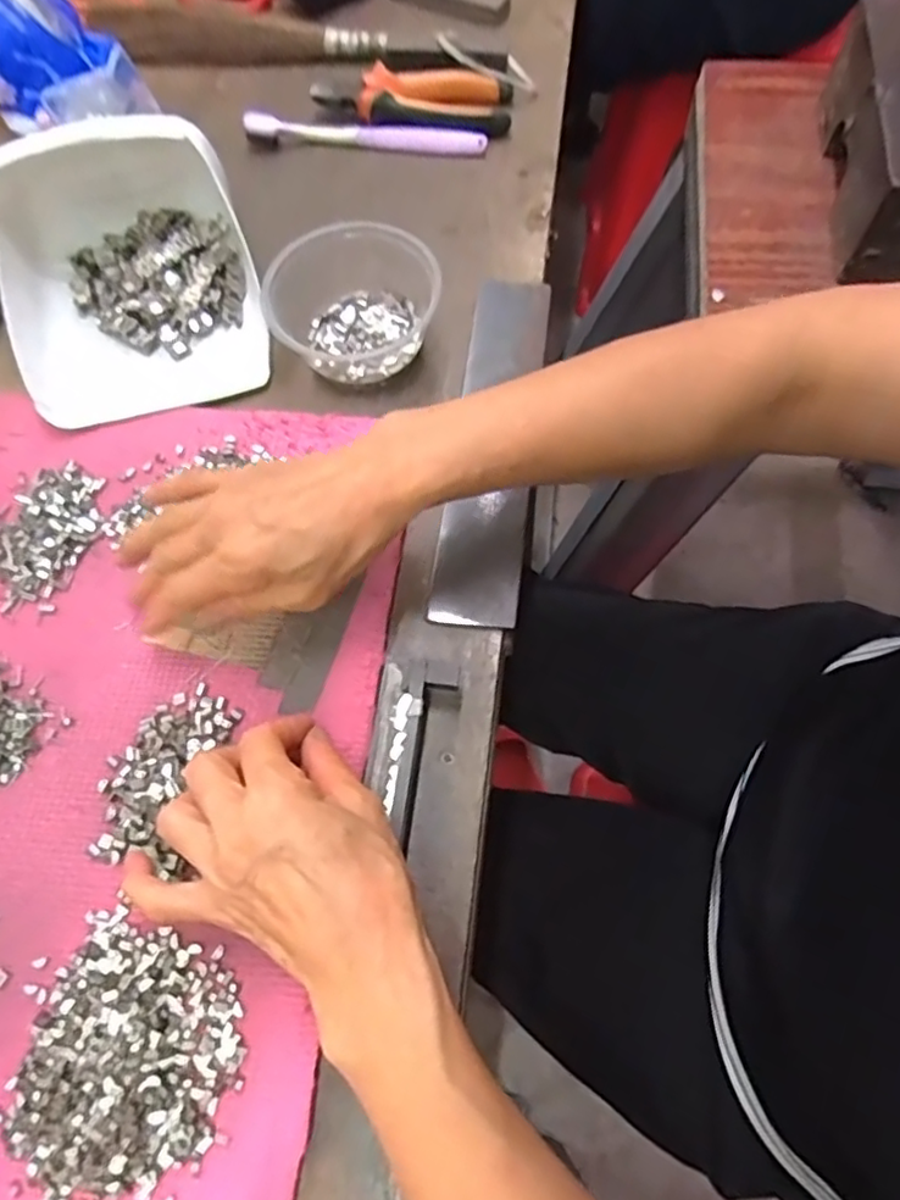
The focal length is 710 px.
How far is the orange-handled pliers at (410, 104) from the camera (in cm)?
55.0
